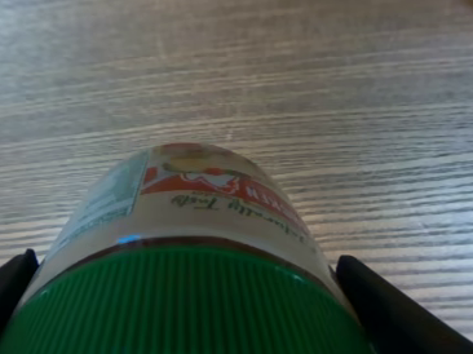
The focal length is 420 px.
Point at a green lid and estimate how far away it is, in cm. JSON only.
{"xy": [158, 300], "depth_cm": 6.0}
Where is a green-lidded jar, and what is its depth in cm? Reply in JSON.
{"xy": [184, 271], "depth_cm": 6.3}
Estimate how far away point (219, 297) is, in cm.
6.0
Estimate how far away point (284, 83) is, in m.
0.193
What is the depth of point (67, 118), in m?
0.210
